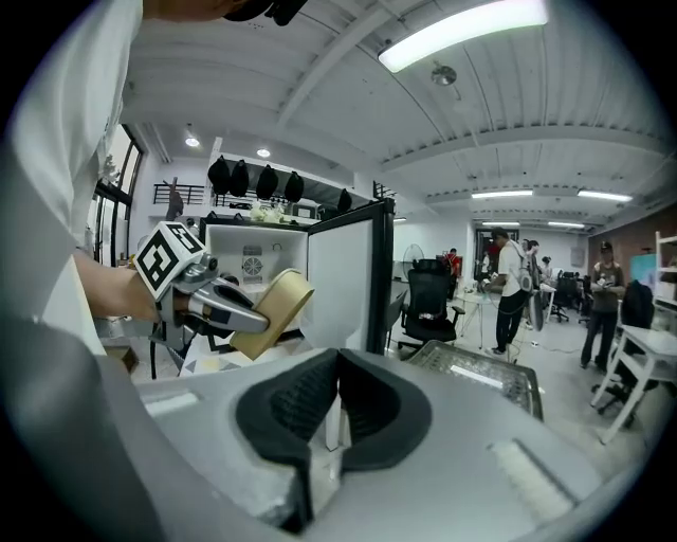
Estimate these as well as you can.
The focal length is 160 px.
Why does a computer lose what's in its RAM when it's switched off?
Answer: Ordinary RAM needs constant power to hold its data, so the contents vanish when the power goes.
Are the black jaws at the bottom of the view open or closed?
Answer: Nearly closed, tips together.
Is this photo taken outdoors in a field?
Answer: No, it was taken inside a large room with a white ceiling and lights.
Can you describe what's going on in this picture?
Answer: This is a wide fisheye view of a bright, white indoor workspace with a beamed ceiling and long lights. On the left, a hand-held device with black-and-white square markers holds a tan object in front of an open box-like appliance with a dark-framed door. Several people are standing in the background on the right, among desks and office chairs.
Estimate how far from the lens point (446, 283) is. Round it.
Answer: Around 157 cm.
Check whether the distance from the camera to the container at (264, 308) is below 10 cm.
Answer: no
